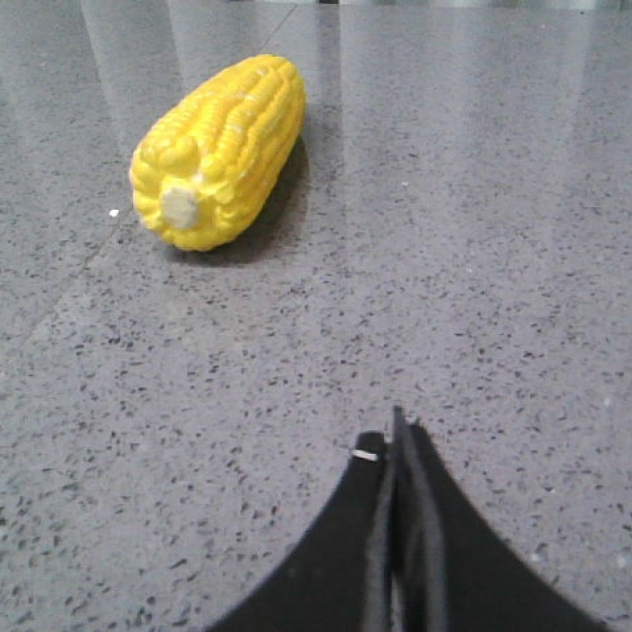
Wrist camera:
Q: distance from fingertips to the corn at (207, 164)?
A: ~15.5 centimetres.
